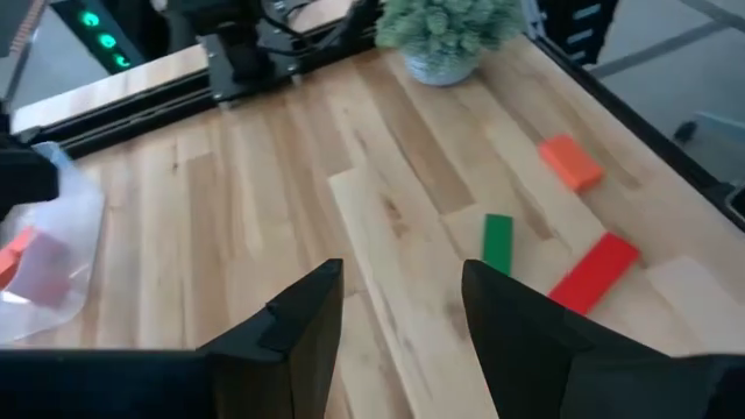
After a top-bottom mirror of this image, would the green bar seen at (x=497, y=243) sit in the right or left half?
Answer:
right
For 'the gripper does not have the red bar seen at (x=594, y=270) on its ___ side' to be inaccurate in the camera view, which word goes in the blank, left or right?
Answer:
right
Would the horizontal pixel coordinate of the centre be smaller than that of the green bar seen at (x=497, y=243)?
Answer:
yes
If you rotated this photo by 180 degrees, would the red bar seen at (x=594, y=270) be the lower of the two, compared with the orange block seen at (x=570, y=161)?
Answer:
no
